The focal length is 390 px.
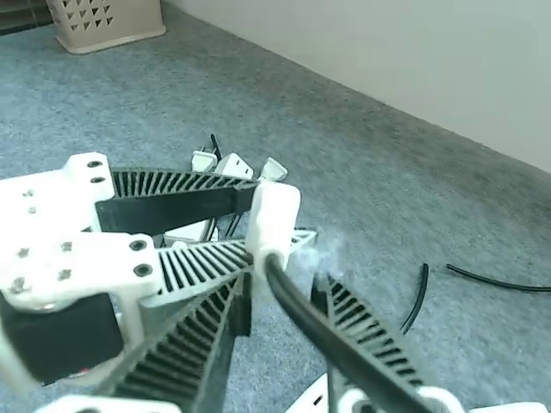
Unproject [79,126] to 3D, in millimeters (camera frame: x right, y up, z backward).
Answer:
(-200, 78, -379)

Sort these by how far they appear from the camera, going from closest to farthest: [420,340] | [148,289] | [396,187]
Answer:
[148,289] < [420,340] < [396,187]

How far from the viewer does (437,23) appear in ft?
1.355

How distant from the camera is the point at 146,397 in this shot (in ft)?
0.256

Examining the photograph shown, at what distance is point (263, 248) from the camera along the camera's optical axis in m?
0.129

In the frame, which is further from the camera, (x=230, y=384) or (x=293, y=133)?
(x=293, y=133)

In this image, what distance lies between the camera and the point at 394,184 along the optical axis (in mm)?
372

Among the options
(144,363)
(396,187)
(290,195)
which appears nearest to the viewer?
(144,363)

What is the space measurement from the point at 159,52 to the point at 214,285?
1.473ft

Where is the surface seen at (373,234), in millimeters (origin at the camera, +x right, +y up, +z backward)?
(74, -23, -327)

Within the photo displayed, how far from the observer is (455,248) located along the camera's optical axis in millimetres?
326

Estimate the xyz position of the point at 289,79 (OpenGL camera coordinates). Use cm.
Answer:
(0.5, 15.8, -47.9)

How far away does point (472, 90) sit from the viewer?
42.8 cm

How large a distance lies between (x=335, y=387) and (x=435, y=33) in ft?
1.429

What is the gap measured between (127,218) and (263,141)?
10.17 inches

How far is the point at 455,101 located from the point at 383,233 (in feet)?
0.715

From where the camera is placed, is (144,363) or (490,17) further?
(490,17)

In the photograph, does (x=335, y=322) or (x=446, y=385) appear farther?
(x=446, y=385)

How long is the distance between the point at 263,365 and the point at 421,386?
0.181 metres

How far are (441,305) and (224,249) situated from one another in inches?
8.34

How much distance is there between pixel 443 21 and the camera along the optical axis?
1.342ft

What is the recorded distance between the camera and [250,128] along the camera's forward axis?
406mm

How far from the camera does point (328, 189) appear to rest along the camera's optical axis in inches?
14.08
